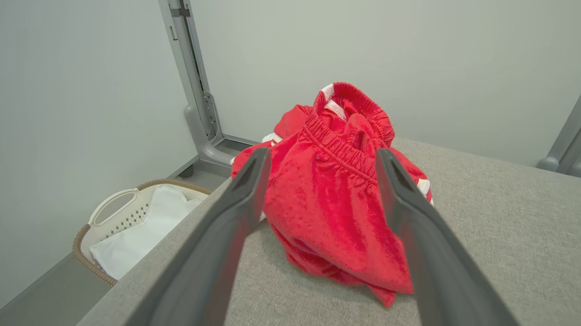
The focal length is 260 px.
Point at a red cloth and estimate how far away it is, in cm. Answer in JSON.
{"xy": [323, 210], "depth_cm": 18.9}
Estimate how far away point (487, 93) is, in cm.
55.4
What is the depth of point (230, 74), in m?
0.81
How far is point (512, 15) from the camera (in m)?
0.47
